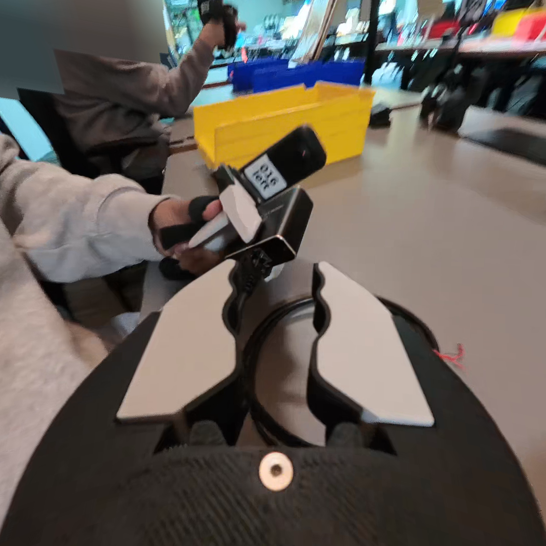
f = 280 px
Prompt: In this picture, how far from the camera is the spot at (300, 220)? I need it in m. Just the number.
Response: 0.19

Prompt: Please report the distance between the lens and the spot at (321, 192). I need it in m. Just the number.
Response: 0.44

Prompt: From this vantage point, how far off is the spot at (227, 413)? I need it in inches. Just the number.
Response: 3

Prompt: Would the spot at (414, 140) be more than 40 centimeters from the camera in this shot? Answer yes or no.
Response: Yes.

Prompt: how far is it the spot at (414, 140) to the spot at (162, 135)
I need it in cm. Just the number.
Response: 91

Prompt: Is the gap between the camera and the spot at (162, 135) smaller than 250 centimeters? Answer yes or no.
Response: Yes.

